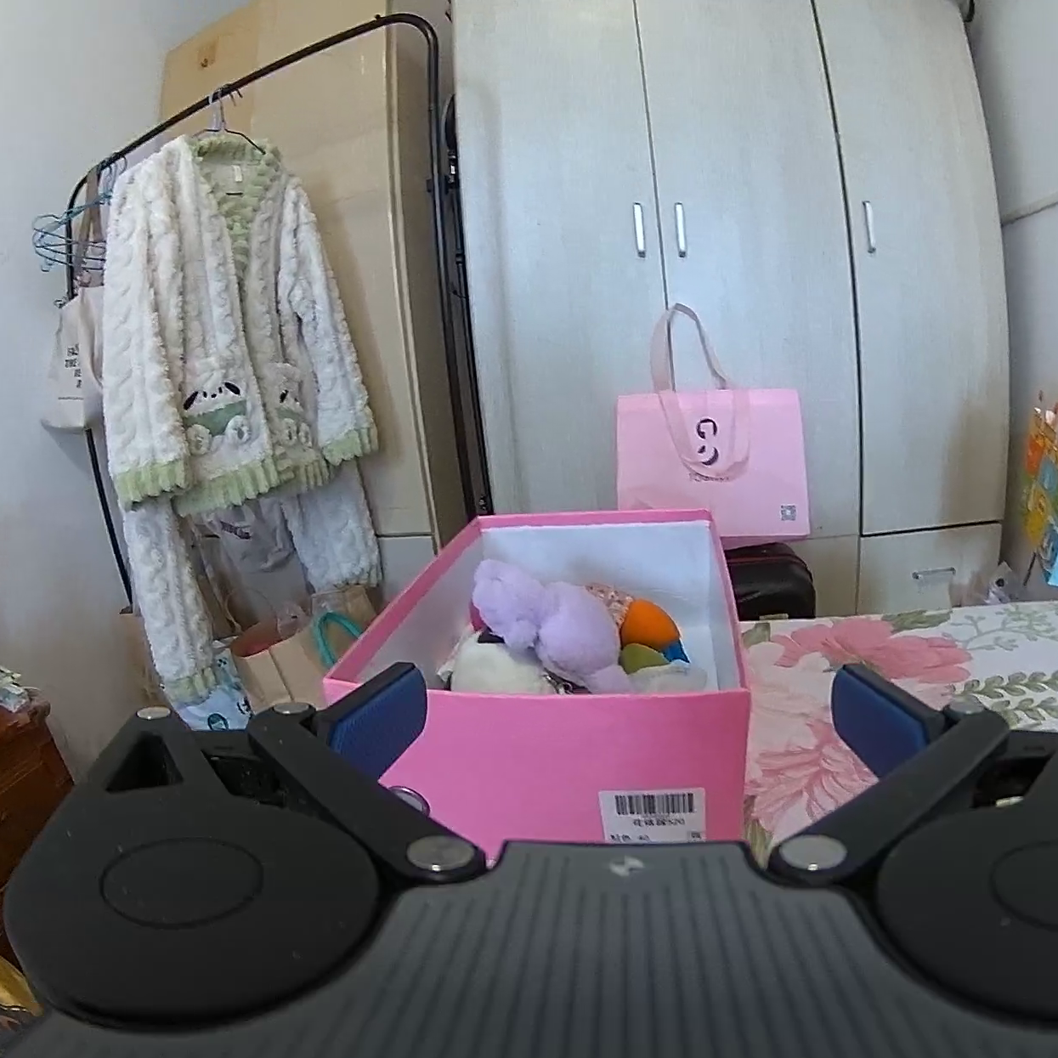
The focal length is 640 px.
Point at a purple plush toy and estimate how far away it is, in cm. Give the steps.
Location: (565, 624)
Edge pixels: (474, 577), (617, 658)
Span in the image = sqrt((617 - 474)^2 + (658 - 577)^2) = 164 px
True span ≈ 10.0 cm
Distance = focal length * true span / span in the image = 640 * 10.0 / 164 = 39.0 cm
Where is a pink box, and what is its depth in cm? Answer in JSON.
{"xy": [499, 766], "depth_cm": 27.6}
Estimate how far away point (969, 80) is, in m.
0.913
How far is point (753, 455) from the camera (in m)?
1.030
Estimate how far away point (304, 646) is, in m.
1.036
